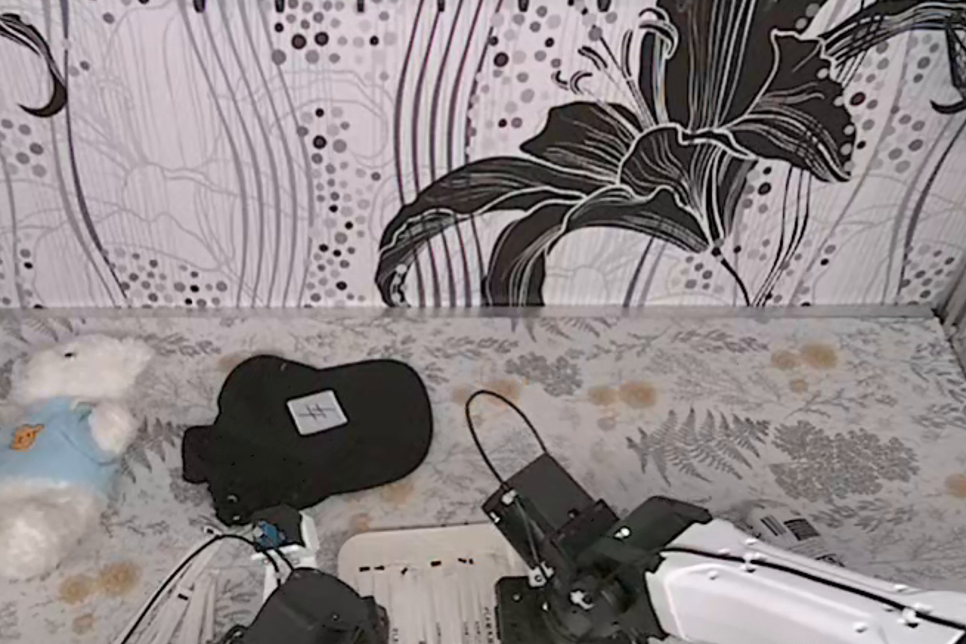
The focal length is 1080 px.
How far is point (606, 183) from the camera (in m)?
1.154
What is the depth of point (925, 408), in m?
1.155
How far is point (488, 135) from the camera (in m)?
1.109
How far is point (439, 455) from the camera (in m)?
1.112
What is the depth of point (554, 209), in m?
1.185
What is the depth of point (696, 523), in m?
0.662
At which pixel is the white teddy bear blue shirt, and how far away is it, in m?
(45, 466), 1.018 m
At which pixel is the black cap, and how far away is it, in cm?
(282, 433), 108.7 cm
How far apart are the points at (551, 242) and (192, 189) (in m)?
0.400
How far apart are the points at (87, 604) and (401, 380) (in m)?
0.390
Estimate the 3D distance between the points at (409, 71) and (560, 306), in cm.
35.2
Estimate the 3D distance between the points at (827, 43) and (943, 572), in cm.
51.5
